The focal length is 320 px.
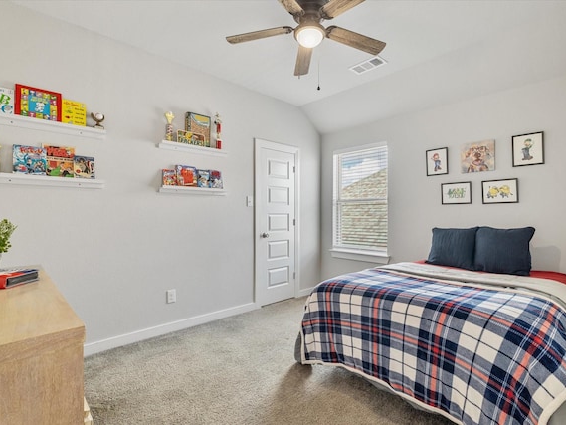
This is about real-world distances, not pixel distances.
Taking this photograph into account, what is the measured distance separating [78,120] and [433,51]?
306cm

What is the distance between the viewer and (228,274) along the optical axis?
11.6 feet

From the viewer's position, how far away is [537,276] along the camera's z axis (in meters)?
2.47

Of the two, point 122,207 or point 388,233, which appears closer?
point 122,207

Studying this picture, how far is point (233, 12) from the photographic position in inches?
91.7

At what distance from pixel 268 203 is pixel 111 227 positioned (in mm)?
1753

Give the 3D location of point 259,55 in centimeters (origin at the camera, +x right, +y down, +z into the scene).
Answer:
(-22, -146, 295)

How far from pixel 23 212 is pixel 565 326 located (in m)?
3.47

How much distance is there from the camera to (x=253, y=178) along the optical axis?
3.75m

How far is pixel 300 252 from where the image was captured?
4.34 metres

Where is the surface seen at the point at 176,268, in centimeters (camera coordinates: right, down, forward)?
(-104, 54, 313)

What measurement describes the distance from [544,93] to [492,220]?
1.20 m

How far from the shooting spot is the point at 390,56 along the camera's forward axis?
2.90 meters

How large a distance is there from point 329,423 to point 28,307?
154 cm

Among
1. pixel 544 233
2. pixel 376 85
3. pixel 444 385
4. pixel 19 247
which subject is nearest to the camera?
pixel 444 385

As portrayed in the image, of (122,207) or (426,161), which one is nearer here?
(122,207)

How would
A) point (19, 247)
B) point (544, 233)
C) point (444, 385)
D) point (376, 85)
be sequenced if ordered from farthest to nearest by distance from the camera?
point (376, 85), point (544, 233), point (19, 247), point (444, 385)

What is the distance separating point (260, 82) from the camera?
139 inches

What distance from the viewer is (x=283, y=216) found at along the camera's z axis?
162 inches

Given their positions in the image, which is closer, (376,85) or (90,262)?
(90,262)

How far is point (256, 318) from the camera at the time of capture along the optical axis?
3.43 m

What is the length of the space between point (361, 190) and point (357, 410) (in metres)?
2.87

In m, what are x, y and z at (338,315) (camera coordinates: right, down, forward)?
(0.38, 0.69, 2.12)
